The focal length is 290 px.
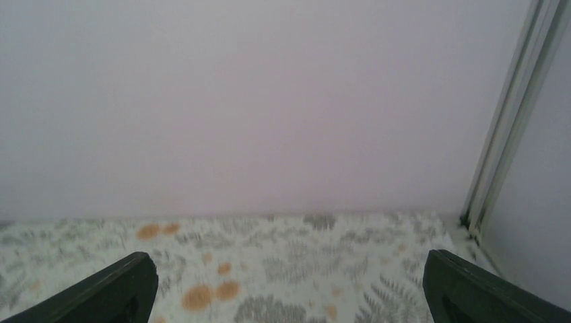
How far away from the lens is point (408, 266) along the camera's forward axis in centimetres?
40.7

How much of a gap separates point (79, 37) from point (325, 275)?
454 mm

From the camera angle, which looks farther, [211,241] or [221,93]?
[211,241]

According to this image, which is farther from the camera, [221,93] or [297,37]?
[221,93]

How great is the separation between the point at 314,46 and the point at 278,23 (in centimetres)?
5.2

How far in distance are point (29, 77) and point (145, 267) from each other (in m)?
0.466

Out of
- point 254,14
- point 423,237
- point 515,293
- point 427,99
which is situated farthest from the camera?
point 423,237

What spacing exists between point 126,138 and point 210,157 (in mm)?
132

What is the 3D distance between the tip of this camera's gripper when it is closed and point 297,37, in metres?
0.328

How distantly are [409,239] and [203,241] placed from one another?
1.087 feet

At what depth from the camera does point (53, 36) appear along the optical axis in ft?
1.207

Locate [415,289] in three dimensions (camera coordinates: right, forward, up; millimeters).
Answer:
(168, 376, -164)

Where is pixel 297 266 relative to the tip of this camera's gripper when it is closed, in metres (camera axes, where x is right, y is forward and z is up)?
(0.013, 0.325, -0.115)

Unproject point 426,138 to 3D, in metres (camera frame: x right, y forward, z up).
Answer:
(0.211, 0.435, 0.038)

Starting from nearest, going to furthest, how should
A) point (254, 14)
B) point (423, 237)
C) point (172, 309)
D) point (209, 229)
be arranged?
point (254, 14) < point (172, 309) < point (423, 237) < point (209, 229)

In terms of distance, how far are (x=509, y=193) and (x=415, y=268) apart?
0.574ft

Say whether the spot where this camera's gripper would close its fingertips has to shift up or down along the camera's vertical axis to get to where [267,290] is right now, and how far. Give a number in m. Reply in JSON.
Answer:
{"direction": "down", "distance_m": 0.137}

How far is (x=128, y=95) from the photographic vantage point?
409 mm

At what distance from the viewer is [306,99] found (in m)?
0.405

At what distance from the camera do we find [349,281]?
39.2cm

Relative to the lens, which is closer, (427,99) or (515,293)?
(515,293)

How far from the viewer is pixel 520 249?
1.296ft

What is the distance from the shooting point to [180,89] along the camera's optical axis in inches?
15.83

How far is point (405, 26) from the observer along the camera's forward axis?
350 millimetres

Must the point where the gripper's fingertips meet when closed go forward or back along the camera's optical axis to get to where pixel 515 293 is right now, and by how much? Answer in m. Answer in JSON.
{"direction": "back", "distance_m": 0.032}

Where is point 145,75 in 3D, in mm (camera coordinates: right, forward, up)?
(-193, 392, 122)

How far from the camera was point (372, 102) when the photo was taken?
40.6 cm
